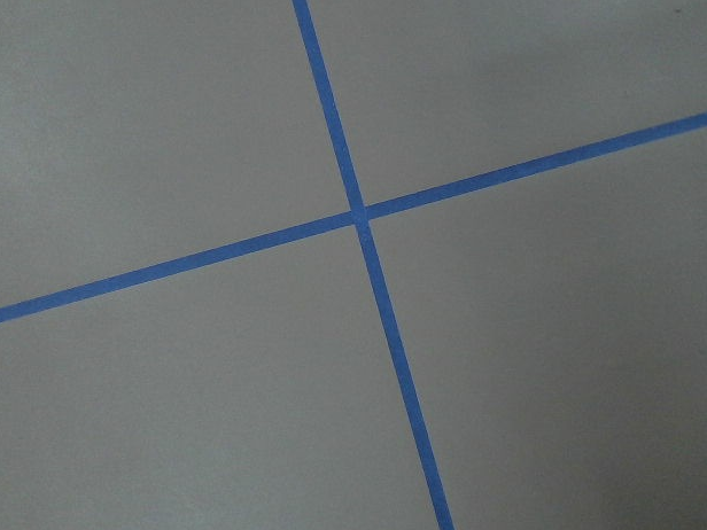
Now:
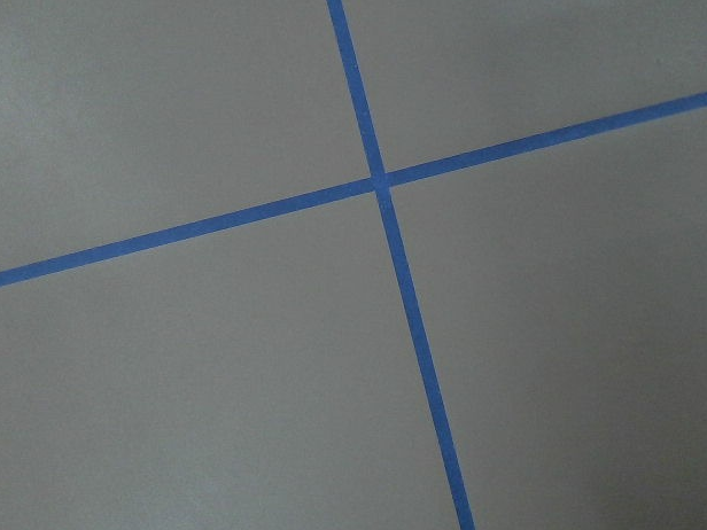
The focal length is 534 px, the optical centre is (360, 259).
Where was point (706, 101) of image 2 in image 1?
[672, 131]
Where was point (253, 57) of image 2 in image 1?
[233, 98]
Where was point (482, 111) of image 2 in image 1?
[457, 145]
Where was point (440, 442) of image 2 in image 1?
[424, 468]
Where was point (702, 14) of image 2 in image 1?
[667, 47]
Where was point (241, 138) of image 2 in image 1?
[224, 175]
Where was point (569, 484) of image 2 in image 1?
[551, 506]
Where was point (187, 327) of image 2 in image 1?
[174, 361]
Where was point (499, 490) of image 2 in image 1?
[483, 514]
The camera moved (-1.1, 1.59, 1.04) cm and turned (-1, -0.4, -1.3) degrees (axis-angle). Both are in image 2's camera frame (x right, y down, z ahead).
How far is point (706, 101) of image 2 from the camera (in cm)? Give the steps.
Match in image 1: (672, 131)
Lens distortion: small
Without the rotation = (672, 131) rotated by (1, 0.4, 1.3) degrees = (681, 128)
Shift in y = 128 - 101 = 27 px
Pixels from centre = 128 - 259 = -131 px
Depth = (focal length × move down - pixels from centre × move ahead) / shift = (534 × 1.59 - (-131) × 1.04) / 27 = (849.06 - (-136.24)) / 27 = 985.3 / 27 = 36.5 cm
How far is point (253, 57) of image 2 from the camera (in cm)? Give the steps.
Match in image 1: (233, 98)
Lens distortion: small
Without the rotation = (233, 98) rotated by (1, 0.4, 1.3) degrees = (240, 85)
Shift in y = 85 - 57 = 28 px
Pixels from centre = 85 - 259 = -174 px
Depth = (focal length × move down - pixels from centre × move ahead) / shift = (534 × 1.59 - (-174) × 1.04) / 28 = (849.06 - (-180.96)) / 28 = 1030.02 / 28 = 36.8 cm
